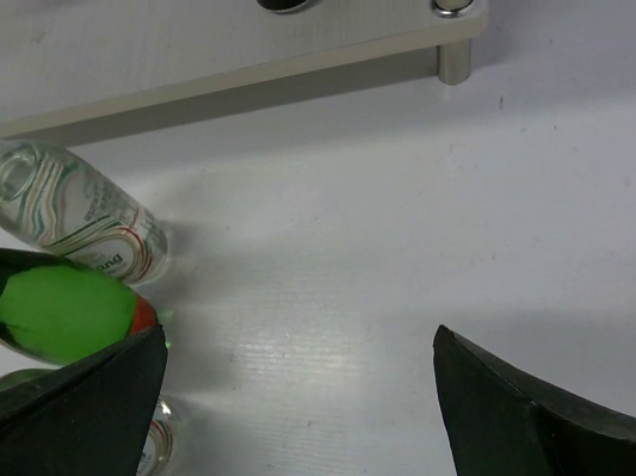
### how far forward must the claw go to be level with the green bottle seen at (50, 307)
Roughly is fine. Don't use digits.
seventy-four millimetres

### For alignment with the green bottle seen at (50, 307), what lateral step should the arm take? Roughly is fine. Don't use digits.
left one hundred forty-two millimetres

